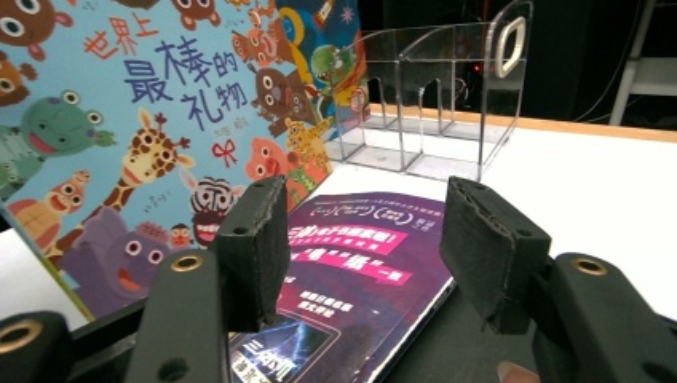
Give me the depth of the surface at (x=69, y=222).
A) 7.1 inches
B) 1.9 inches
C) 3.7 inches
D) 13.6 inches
A

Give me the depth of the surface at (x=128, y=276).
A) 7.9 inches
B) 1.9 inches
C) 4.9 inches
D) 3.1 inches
A

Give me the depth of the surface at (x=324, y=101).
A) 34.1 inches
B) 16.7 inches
B

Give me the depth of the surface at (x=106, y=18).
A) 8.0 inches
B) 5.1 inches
A

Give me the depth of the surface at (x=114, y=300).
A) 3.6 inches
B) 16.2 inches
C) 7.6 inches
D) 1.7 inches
C

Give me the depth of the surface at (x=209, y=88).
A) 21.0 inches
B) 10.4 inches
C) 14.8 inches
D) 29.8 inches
B

